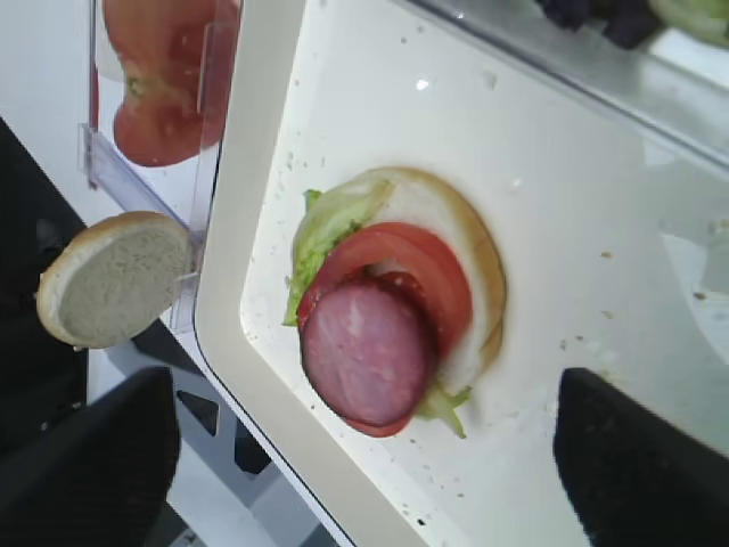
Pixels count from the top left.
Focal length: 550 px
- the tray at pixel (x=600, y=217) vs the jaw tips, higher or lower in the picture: higher
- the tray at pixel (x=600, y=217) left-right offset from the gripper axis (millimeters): right 71
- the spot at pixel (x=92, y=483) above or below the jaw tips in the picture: below
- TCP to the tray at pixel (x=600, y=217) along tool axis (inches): 2.4
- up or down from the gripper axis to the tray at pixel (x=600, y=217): up
